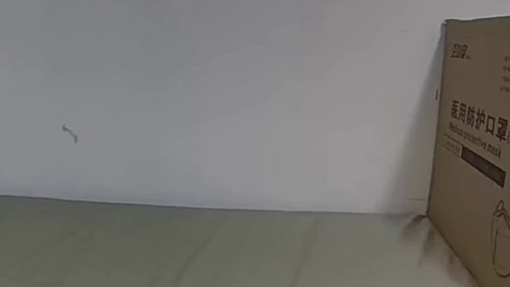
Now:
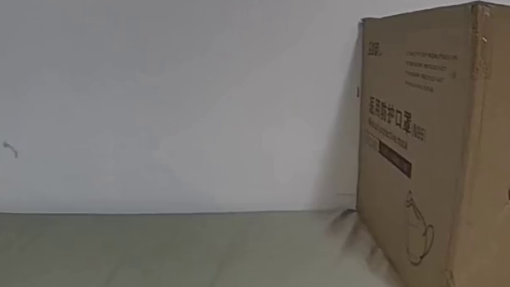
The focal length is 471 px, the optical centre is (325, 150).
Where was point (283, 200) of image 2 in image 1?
[353, 201]
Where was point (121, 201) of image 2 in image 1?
[184, 193]
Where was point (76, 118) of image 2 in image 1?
[142, 105]
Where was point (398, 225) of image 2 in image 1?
[483, 234]
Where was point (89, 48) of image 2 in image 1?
[161, 33]
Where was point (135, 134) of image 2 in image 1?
[204, 125]
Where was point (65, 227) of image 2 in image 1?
[125, 218]
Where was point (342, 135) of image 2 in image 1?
[418, 138]
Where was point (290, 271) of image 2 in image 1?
[370, 277]
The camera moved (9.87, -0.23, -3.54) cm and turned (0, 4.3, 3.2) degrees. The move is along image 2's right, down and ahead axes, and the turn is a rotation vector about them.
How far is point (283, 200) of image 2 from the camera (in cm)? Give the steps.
Same point in image 1: (353, 201)
Lens distortion: small
With the camera's turn undone = (353, 201) rotated by (0, -4.3, -3.2) degrees = (320, 200)
Shift in x = 320 − 283 = 37 px
Pixels from centre = 320 − 325 = -5 px
Depth = (focal length × move right − pixels from centre × move ahead) ÷ shift = (471 × 9.87 − (-5) × (-3.54)) ÷ 37 = (4648.77 − 17.7) ÷ 37 = 4631.07 ÷ 37 = 125.2 cm
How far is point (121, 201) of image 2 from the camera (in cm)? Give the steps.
Same point in image 1: (184, 193)
Lens distortion: too large to triangulate
Depth ≈ 114.6 cm
